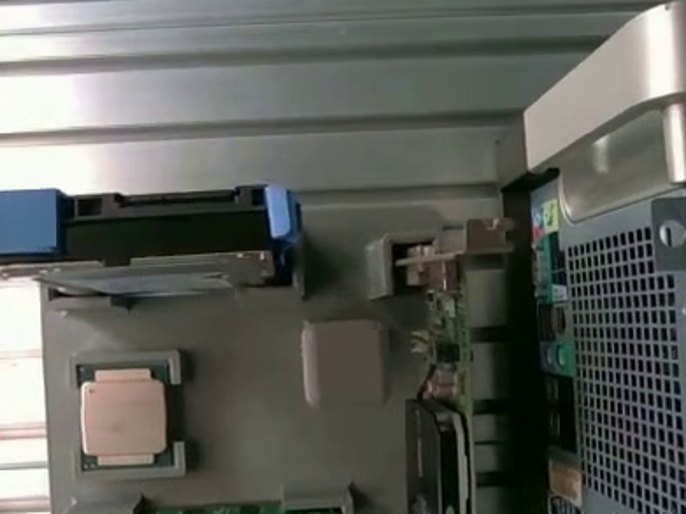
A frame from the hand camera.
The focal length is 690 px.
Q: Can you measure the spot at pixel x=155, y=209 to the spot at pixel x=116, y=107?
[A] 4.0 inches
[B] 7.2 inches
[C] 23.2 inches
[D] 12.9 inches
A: B
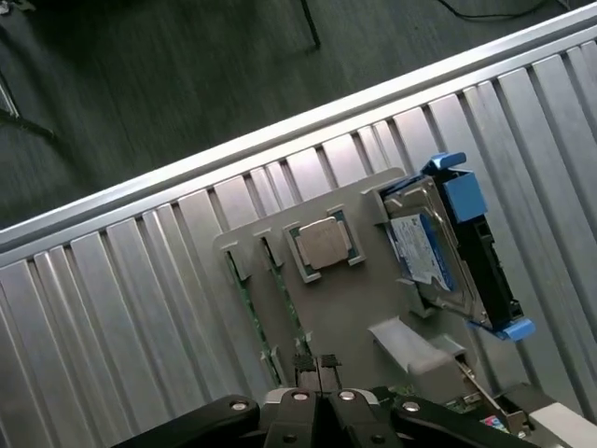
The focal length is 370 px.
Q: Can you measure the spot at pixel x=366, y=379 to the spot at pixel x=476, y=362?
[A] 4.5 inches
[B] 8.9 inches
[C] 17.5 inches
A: A
